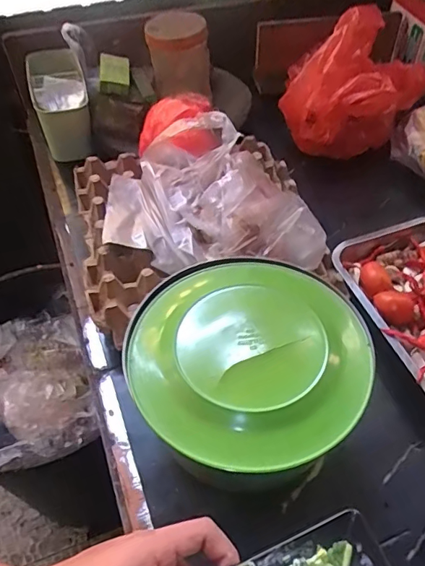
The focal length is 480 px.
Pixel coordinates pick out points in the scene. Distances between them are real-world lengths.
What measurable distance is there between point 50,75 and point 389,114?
60.0 centimetres

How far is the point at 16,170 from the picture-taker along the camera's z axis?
0.977 m

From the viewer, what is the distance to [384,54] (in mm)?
1042

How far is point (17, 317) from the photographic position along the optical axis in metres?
1.142

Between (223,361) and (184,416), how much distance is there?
2.34 inches

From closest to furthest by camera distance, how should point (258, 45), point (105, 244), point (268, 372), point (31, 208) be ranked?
point (268, 372) → point (105, 244) → point (258, 45) → point (31, 208)

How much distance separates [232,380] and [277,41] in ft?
2.626

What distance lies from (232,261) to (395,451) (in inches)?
11.00

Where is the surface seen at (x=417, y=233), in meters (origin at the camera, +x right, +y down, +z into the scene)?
(0.308, -0.074, 0.715)

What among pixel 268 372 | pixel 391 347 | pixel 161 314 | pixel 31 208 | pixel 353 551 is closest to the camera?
pixel 353 551

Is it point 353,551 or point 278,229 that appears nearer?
point 353,551

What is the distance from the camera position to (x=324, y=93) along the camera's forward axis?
81.8 cm

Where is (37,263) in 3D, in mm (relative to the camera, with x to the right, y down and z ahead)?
(-413, -46, 1163)

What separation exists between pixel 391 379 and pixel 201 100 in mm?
494

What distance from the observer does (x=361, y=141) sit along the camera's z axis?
0.864m

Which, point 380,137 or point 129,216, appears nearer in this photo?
point 129,216

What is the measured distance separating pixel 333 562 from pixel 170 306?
0.885 feet

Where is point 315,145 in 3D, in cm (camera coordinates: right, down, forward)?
(18.2, -24.3, 85.4)

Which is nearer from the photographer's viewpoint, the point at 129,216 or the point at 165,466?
the point at 165,466

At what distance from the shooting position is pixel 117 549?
1.100 feet

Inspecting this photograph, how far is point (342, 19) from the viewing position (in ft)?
2.726

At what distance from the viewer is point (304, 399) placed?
40.8cm

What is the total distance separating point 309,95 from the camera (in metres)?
0.815
